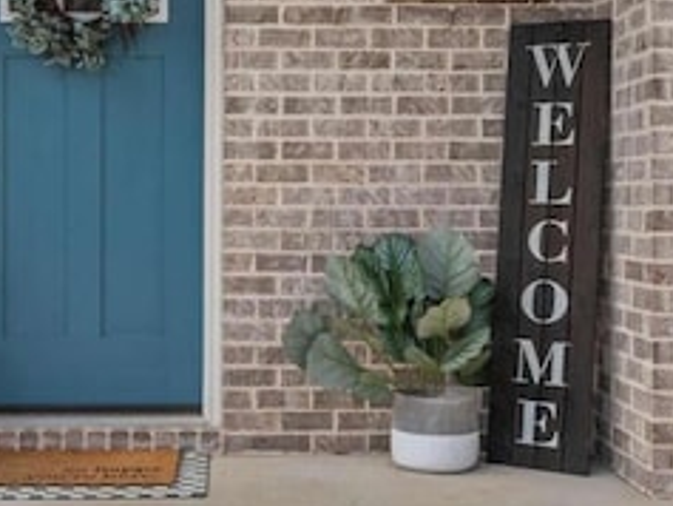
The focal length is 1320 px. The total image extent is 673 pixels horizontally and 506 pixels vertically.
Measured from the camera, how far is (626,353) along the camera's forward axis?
4.48 m

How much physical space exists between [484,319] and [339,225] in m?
0.64

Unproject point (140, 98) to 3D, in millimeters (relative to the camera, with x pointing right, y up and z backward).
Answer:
(-733, 579, -4869)

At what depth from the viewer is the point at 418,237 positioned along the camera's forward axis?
4.73 meters

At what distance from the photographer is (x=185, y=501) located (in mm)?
4128

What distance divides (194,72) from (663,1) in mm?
1712

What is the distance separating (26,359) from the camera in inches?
193

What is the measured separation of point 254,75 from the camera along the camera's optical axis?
15.7 feet

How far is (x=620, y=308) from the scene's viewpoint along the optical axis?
4.53 meters

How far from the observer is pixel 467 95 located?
4.86 m

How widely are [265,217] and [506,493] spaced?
1308mm

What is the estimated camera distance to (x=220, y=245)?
15.9 feet

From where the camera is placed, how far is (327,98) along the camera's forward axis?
4.81 metres

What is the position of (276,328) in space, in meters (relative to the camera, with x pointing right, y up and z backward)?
(-0.22, -0.27, -4.83)

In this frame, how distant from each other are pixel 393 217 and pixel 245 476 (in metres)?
1.09

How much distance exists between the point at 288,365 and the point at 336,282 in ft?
1.52

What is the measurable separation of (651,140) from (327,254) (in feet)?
4.08

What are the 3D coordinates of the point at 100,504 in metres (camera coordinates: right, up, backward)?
(-0.73, -0.78, -4.08)
